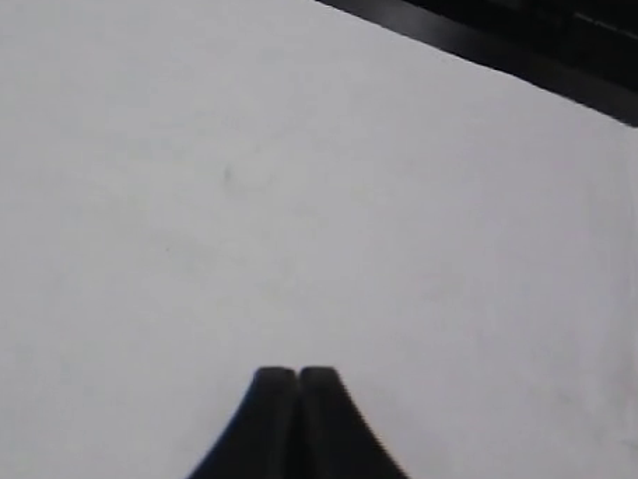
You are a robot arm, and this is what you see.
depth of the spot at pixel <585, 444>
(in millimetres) Estimated at 282 millimetres.
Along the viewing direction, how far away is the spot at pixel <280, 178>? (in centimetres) That's 35.2 centimetres.
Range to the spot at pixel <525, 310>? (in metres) The camera is 0.331 metres from the spot at pixel <525, 310>.
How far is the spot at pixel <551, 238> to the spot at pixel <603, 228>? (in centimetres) About 4.1 centimetres, straight-line.
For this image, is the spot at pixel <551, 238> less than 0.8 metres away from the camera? yes
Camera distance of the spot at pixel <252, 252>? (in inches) The camera is 12.1 inches from the spot at pixel <252, 252>.
